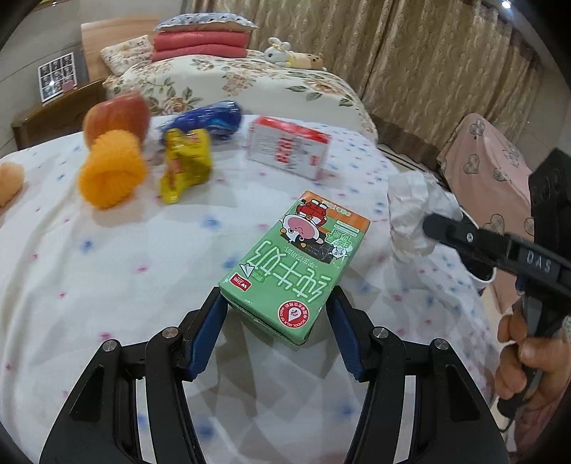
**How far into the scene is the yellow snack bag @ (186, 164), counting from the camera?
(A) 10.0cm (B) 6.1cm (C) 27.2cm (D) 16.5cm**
D

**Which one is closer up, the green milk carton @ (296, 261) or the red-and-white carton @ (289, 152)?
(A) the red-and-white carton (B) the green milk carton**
B

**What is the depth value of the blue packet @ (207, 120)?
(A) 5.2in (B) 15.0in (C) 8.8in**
C

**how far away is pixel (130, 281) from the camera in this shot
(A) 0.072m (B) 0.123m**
B

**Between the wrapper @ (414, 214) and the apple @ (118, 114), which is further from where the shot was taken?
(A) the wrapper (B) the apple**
B

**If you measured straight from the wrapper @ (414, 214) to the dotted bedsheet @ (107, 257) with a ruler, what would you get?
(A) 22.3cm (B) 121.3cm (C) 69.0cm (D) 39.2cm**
A

